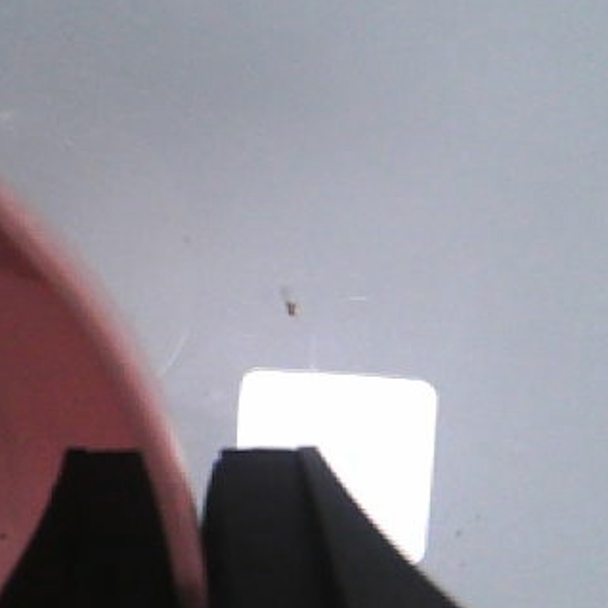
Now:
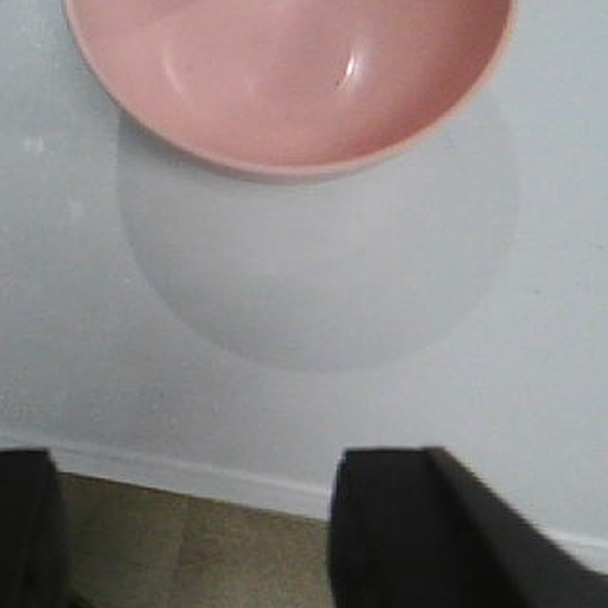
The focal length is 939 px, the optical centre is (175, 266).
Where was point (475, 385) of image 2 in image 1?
out of view
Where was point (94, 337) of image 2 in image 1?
out of view
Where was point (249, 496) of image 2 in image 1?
out of view
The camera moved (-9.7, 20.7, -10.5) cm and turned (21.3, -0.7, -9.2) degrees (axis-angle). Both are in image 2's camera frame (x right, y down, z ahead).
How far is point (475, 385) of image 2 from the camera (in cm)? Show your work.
Same point in image 1: out of view, so can't triangulate
Depth by eye ≈ 30.3 cm
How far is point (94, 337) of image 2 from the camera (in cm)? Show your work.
Same point in image 1: out of view, so can't triangulate
Depth by eye ≈ 30.7 cm
